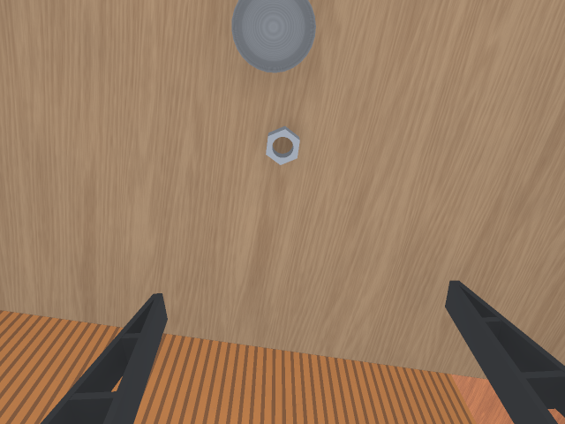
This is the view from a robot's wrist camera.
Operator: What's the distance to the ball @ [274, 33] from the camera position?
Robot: 185 millimeters
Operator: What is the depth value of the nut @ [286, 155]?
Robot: 245 millimeters
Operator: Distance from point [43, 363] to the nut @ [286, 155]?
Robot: 516 millimeters
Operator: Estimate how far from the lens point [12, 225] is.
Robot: 269 millimeters
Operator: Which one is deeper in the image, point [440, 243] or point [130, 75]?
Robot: point [440, 243]
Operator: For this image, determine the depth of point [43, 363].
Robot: 553 millimeters
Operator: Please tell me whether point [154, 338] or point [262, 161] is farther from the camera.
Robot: point [262, 161]
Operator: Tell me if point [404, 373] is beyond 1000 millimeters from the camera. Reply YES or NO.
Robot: NO
